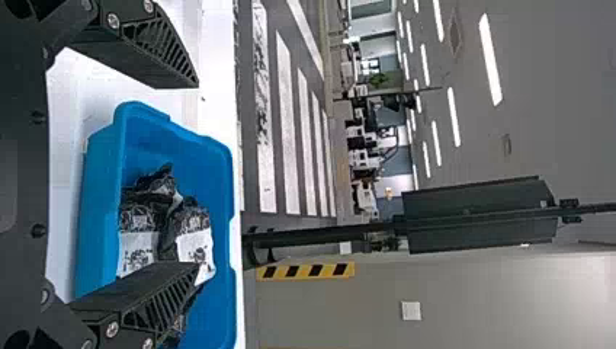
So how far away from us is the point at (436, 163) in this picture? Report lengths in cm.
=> 698
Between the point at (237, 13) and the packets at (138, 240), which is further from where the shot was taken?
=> point at (237, 13)
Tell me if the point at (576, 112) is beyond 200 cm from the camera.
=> yes
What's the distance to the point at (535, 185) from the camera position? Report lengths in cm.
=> 159
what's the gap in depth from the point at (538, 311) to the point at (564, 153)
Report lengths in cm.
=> 84
